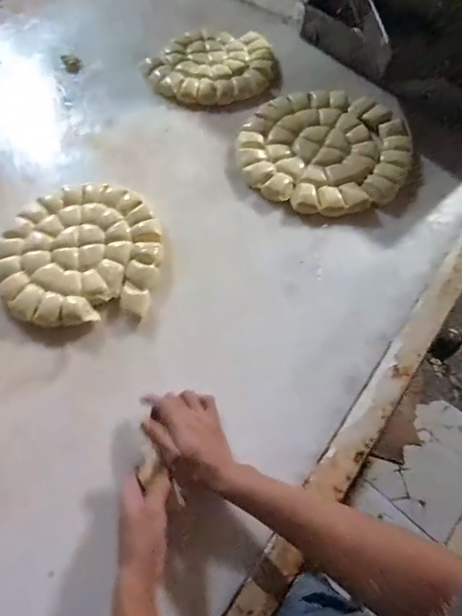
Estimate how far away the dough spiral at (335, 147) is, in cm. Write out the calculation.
Edge pixels: (235, 153), (413, 153)
Actual size: about 34.0 cm
Size in pixels = 413 - 235 = 178 px
Focal length: about 420 px
Depth = focal length * actual size / size in pixels = 420 * 34.0 / 178 = 80.2 cm
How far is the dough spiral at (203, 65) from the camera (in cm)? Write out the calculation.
Edge pixels: (143, 69), (280, 69)
Actual size: about 30.2 cm
Size in pixels = 280 - 143 = 137 px
Depth = focal length * actual size / size in pixels = 420 * 30.2 / 137 = 92.6 cm
